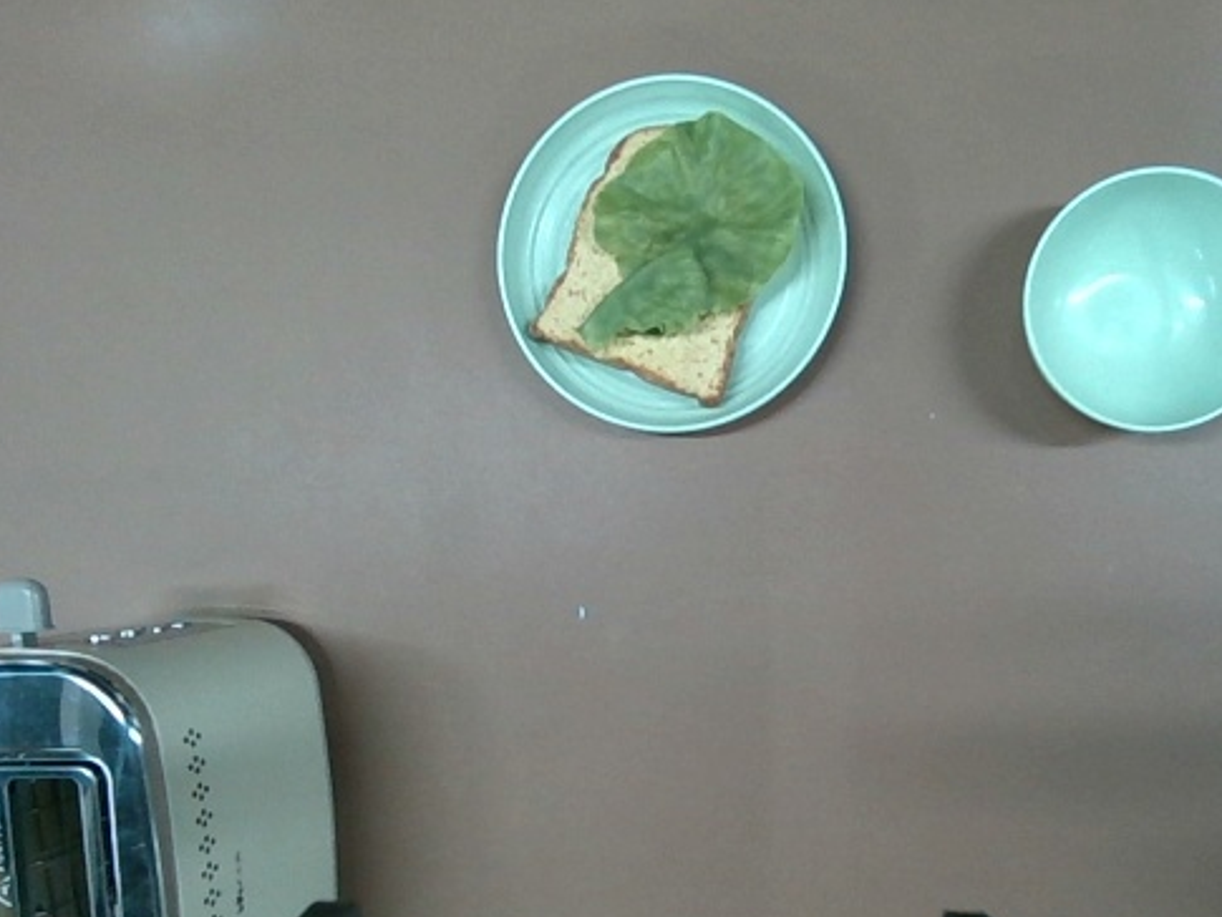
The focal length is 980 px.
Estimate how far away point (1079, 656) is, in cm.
56.9
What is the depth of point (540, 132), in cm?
57.2
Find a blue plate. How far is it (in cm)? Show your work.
Location: (792, 318)
Edge pixels: (592, 414), (752, 94)
Size in the image = sqrt((752 - 592)**2 + (414 - 94)**2) = 358 px
Physical size ~ 20.0 cm
Depth = focal length * physical size / size in the image = 980 * 20.0 / 358 = 54.7 cm
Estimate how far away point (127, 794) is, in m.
0.442
